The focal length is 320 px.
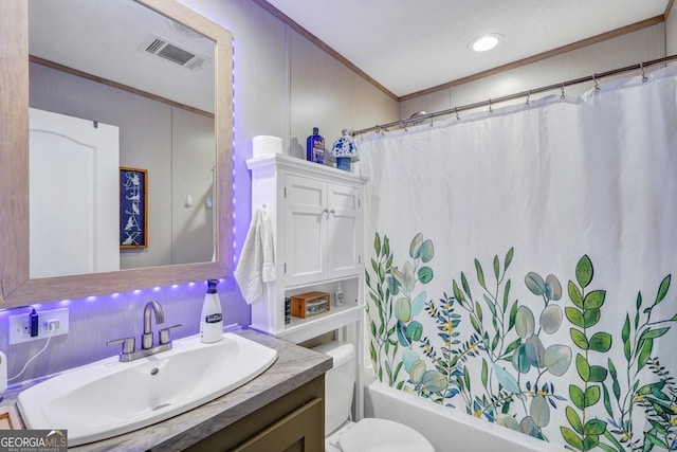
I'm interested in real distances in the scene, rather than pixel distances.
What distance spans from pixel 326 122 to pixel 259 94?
52cm

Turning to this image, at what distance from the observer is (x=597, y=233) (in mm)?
1359

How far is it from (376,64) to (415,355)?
6.15 feet

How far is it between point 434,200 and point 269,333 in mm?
1105

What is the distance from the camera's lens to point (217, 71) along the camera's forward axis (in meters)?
1.36

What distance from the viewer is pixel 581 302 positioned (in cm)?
139

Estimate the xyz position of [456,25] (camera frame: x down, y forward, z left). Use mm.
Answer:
(-1113, 1773, -657)

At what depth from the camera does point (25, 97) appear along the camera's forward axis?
2.97 feet

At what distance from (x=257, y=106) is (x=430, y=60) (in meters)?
1.27

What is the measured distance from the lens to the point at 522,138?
5.01ft

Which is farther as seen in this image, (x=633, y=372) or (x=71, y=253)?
(x=633, y=372)

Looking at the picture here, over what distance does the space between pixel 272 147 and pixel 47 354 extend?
3.43 feet

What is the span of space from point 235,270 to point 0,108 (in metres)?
0.87

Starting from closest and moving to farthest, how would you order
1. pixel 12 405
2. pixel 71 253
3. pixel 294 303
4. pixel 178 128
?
1. pixel 12 405
2. pixel 71 253
3. pixel 178 128
4. pixel 294 303

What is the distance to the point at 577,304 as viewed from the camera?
4.59 ft

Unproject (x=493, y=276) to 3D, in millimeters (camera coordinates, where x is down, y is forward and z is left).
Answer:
(254, 1593, -775)

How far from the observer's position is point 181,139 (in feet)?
4.13

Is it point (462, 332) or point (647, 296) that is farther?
point (462, 332)

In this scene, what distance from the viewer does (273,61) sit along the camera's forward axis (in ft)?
5.33

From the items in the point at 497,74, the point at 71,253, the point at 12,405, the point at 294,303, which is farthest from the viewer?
the point at 497,74

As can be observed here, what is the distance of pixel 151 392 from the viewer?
999 millimetres

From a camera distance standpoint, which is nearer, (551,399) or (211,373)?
(211,373)

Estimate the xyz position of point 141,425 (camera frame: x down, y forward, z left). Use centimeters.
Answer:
(44, 70, 44)
